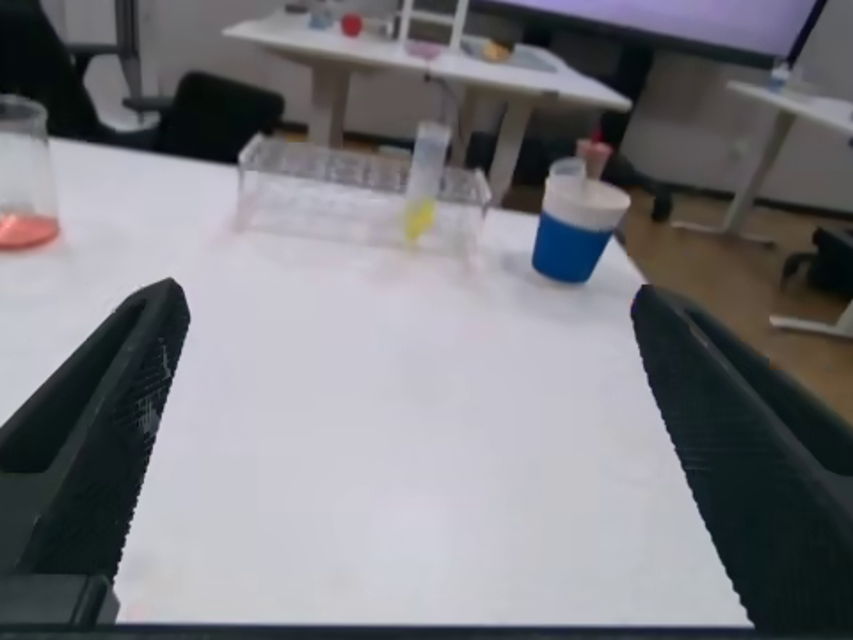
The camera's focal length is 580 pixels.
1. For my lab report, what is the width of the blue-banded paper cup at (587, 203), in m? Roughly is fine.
0.07 meters.
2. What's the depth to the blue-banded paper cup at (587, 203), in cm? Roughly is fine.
51 centimeters.
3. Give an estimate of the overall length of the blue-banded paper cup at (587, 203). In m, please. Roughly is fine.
0.10 meters.
